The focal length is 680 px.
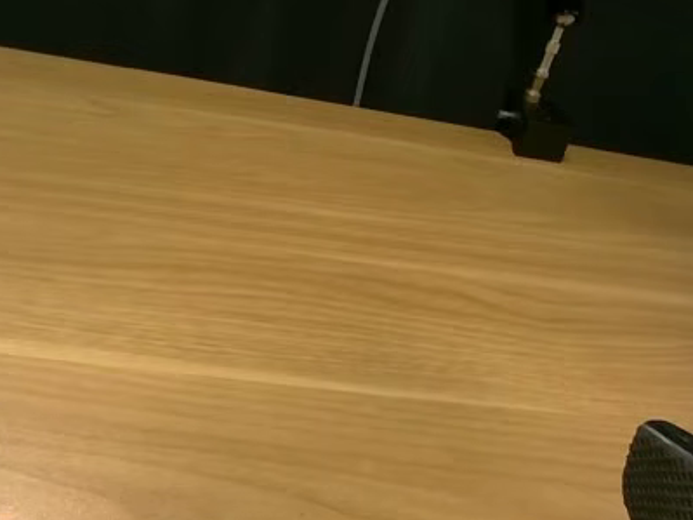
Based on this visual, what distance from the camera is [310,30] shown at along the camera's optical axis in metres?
0.630

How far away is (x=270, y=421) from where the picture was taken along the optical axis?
0.973 ft

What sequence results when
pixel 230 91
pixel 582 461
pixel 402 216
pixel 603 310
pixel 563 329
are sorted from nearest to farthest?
pixel 582 461
pixel 563 329
pixel 603 310
pixel 402 216
pixel 230 91

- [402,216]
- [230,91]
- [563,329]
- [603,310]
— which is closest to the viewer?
[563,329]

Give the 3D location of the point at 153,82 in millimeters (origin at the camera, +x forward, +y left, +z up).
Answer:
(561, 164, 151)

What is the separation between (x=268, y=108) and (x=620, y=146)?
0.414 m

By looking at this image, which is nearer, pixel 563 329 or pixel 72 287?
pixel 72 287

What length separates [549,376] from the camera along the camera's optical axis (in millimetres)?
369

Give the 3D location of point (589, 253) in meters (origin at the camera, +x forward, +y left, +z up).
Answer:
(0.491, -0.170, 0.005)

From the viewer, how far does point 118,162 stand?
1.447 feet

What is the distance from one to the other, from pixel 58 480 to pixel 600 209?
45.1cm

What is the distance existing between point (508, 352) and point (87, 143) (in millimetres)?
304

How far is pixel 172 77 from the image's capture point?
22.73 inches

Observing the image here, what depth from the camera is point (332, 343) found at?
0.347 m

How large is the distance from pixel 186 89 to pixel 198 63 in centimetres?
8.4

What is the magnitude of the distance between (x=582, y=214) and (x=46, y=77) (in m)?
0.438

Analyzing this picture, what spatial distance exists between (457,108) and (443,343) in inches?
15.16

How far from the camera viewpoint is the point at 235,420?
29.2 centimetres

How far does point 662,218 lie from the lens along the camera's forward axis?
1.865ft

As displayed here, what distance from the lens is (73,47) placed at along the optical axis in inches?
24.10

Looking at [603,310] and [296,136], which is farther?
[296,136]

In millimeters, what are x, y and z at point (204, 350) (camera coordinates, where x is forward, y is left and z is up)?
(321, 68, -43)

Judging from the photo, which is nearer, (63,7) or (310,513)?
(310,513)
